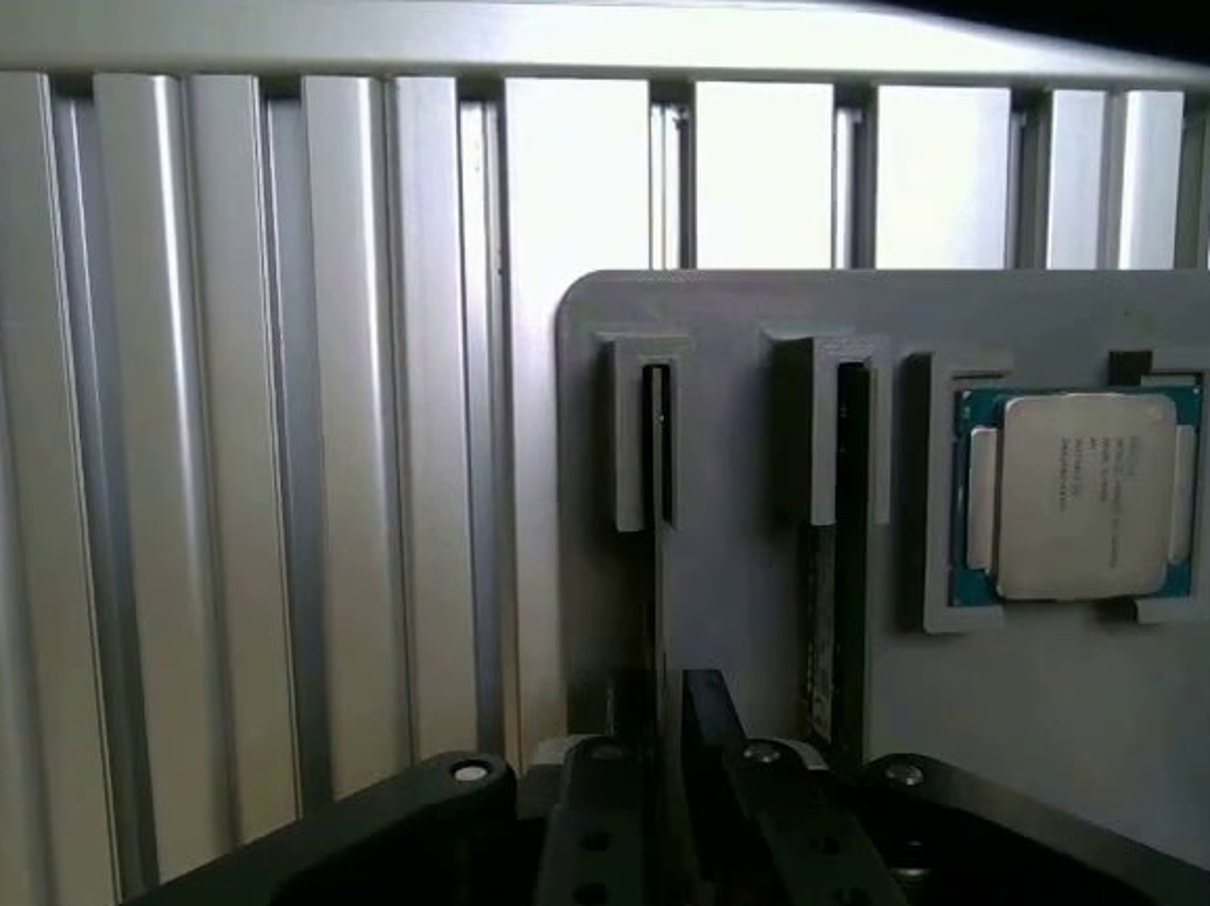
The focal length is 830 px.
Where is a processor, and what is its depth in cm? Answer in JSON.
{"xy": [1079, 496], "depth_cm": 16.7}
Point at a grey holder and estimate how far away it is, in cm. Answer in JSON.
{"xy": [1024, 741], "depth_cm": 18.7}
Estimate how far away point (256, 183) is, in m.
0.169
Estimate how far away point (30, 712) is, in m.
0.175
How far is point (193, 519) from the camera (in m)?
0.174
